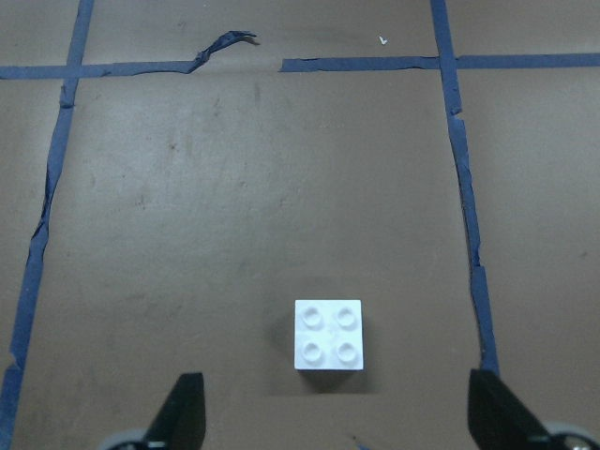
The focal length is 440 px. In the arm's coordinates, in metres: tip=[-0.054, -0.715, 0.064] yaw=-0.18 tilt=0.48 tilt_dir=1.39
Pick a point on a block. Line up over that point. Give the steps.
Block: at (328, 328)
Spot straight below the gripper: (327, 385)
Gap right in the picture ~ 0.001 m
Gap up in the picture ~ 0.025 m
Picture right, in the arm's axes = (cos(yaw), sin(yaw)) = (cos(-0.18), sin(-0.18)) = (0.984, -0.179)
Picture up, in the arm's axes = (-sin(yaw), cos(yaw)) = (0.179, 0.984)
Move = gap right * picture right + gap up * picture up = 0.001 * (0.984, -0.179) + 0.025 * (0.179, 0.984) = (0.005, 0.024) m
New position = tip + move = (-0.054, -0.715) + (0.005, 0.024) = (-0.049, -0.691) m
Distance to move = sqrt(0.005**2 + 0.024**2) = 0.025 m
Lined up before moving (within 0.02 m)? 0.025 >= 0.02, so no
